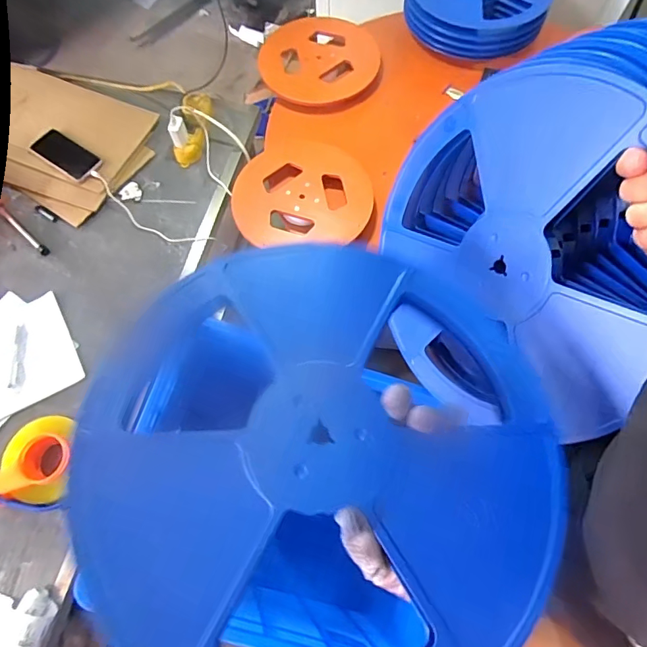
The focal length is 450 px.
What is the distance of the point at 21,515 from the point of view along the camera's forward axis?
75.6 cm

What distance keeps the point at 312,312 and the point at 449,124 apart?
240 millimetres

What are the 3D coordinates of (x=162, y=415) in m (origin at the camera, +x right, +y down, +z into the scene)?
(-0.111, 0.063, 0.312)

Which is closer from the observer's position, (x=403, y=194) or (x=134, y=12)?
(x=403, y=194)

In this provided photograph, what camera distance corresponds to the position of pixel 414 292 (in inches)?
14.43

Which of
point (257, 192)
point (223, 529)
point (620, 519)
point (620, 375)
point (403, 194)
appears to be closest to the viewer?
point (620, 519)

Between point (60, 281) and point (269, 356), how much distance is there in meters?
0.772

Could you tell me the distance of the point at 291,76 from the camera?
1011mm

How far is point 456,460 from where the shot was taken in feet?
1.008

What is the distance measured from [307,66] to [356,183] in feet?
1.127

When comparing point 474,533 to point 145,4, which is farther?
point 145,4

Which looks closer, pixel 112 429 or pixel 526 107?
pixel 112 429

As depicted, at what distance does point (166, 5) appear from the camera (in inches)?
76.91

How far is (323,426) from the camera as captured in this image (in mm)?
314

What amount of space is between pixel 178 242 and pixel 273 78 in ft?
1.384

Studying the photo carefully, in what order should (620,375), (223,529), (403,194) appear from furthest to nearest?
1. (403,194)
2. (620,375)
3. (223,529)

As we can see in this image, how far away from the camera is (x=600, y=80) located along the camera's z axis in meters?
0.334

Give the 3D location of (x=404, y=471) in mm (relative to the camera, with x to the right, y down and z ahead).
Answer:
(54, 98, 302)

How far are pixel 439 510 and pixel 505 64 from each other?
1.062m

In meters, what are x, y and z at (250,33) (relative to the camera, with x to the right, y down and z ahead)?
(-0.292, -1.152, 1.807)

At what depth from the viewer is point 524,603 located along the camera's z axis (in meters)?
0.273

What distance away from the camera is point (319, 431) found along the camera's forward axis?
0.312 meters

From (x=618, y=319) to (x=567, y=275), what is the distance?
0.065 m
